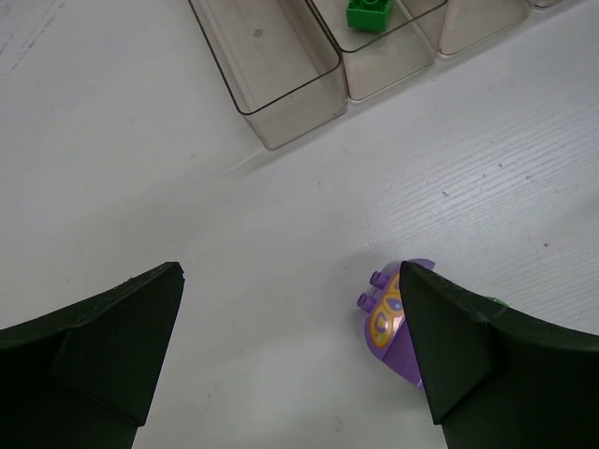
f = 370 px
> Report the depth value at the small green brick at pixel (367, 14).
about 28.2 cm
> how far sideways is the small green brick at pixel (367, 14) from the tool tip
right by 5.7 cm
